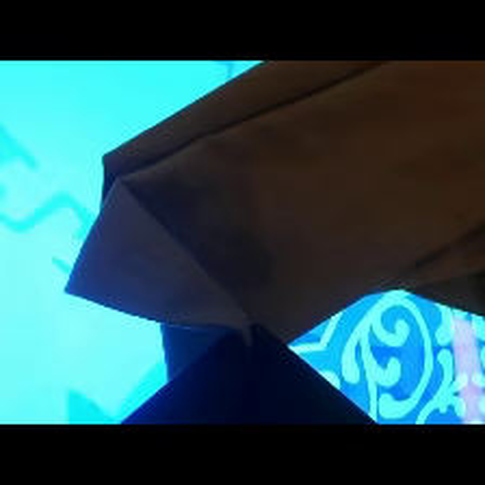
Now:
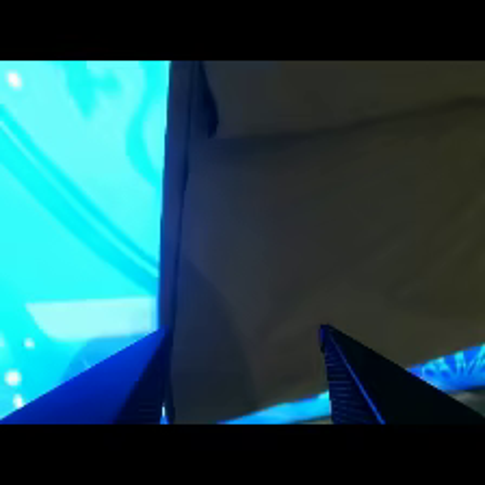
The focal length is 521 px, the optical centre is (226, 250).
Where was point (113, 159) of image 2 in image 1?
out of view
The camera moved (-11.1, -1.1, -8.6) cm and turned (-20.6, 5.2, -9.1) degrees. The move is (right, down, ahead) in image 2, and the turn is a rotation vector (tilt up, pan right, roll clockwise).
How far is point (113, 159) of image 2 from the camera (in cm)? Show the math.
In image 1: out of view, so can't triangulate
Depth ≈ 27.3 cm
